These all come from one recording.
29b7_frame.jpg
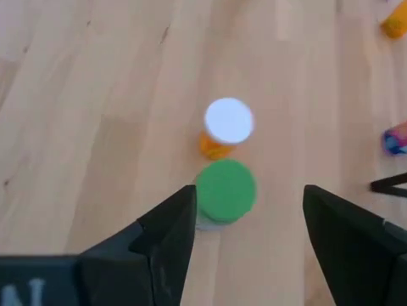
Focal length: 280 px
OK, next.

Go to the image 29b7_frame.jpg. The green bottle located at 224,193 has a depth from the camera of 191 mm.
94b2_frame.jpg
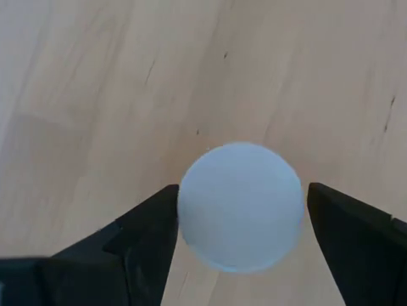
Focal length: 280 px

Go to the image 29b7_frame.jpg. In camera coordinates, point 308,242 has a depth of 282 mm.
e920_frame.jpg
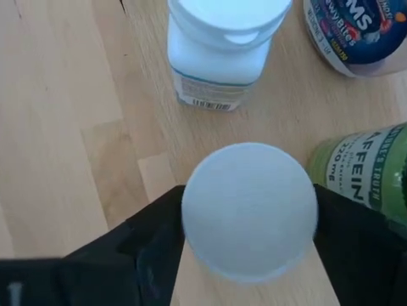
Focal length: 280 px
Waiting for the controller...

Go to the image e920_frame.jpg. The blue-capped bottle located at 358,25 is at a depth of 121 mm.
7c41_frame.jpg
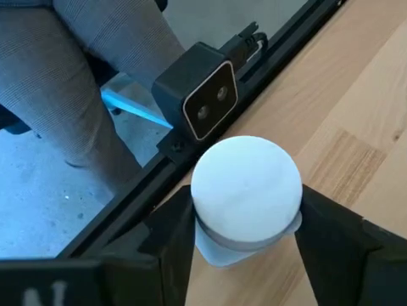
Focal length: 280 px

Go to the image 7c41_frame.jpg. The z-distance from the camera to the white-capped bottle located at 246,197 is 91 mm.
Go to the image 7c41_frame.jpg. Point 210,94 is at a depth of 169 mm.
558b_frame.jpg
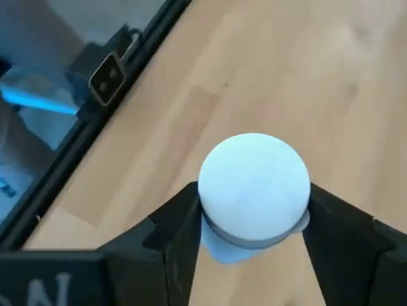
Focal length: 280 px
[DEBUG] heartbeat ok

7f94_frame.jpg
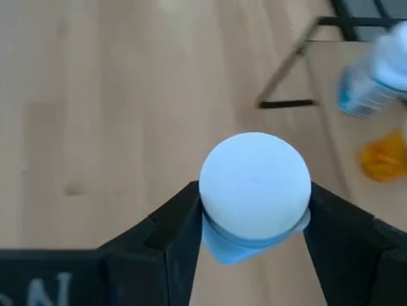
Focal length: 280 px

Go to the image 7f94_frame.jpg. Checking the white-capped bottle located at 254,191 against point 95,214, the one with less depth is the white-capped bottle located at 254,191.
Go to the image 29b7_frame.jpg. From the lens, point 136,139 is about 294 mm away.
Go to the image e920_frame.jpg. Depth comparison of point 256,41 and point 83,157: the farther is point 83,157.
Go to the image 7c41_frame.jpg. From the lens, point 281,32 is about 234 mm away.
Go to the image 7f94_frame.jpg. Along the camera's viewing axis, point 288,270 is 298 mm out.
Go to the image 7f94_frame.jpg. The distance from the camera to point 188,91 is 411 mm.
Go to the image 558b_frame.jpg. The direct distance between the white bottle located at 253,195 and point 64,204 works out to 233 mm.
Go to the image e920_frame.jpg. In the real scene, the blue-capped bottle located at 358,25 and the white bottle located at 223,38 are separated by 82 mm, point to point.
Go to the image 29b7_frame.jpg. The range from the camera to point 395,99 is 374 mm.
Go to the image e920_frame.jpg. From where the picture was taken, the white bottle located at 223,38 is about 79 mm away.
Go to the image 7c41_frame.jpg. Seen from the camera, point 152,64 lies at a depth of 479 mm.
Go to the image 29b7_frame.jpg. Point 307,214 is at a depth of 97 mm.
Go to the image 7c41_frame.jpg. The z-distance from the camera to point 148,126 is 991 mm.
